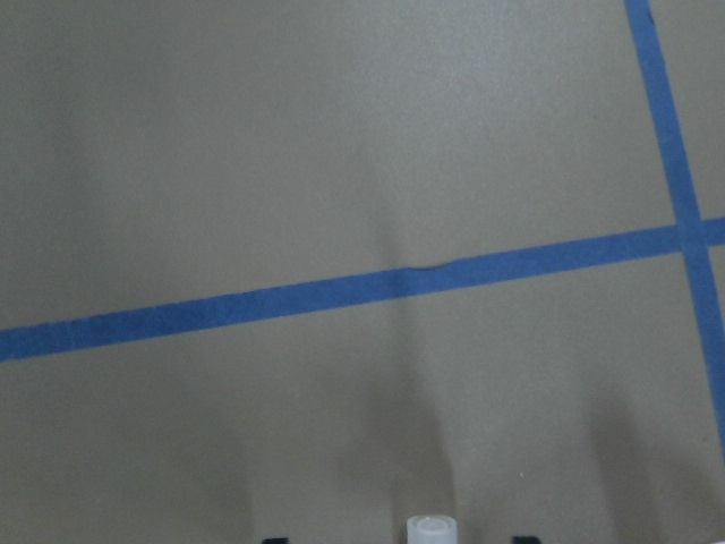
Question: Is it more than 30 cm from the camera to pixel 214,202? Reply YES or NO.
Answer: NO

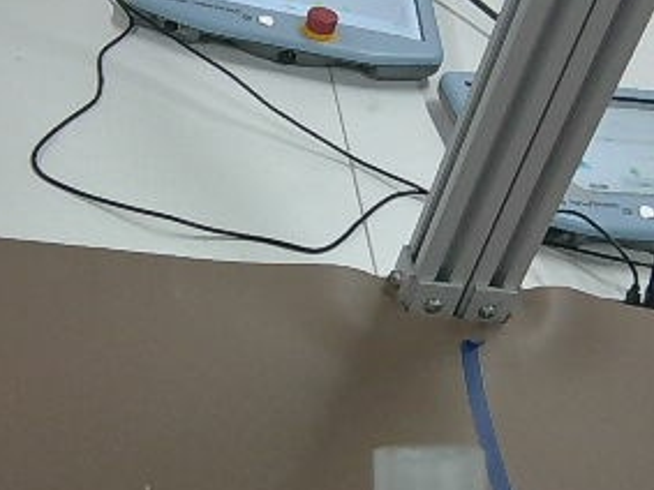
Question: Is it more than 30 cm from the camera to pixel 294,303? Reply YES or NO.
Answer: YES

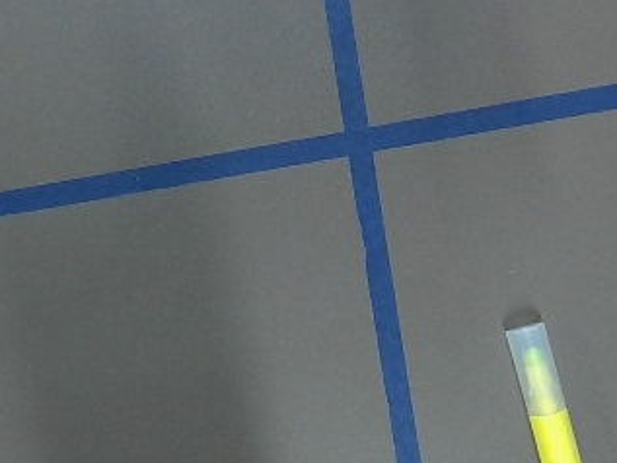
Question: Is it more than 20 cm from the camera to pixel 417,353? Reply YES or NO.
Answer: YES

